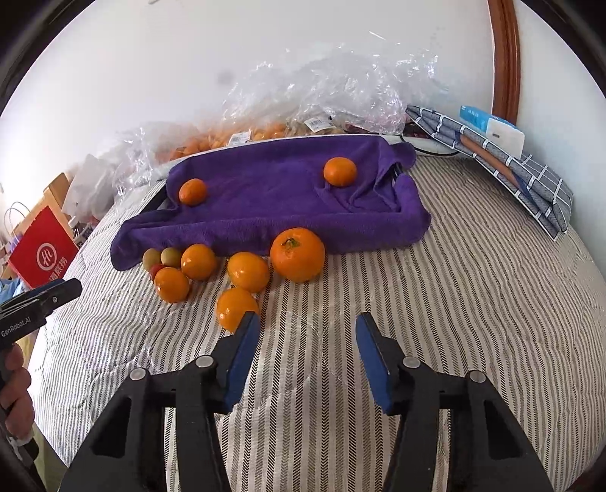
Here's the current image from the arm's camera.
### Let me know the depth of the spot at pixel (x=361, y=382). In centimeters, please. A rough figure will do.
13

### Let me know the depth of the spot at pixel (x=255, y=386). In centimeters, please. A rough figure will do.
13

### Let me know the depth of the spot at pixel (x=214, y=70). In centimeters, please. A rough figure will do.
37

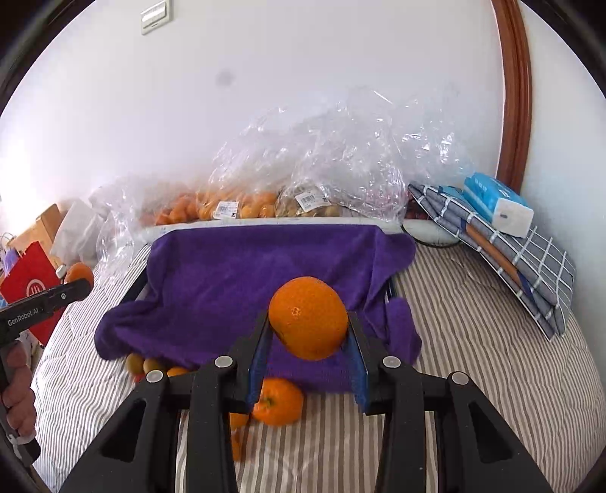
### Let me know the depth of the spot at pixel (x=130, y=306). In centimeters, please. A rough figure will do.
23

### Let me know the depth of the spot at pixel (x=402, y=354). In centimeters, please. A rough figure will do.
17

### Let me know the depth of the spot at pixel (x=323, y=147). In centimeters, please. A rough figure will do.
38

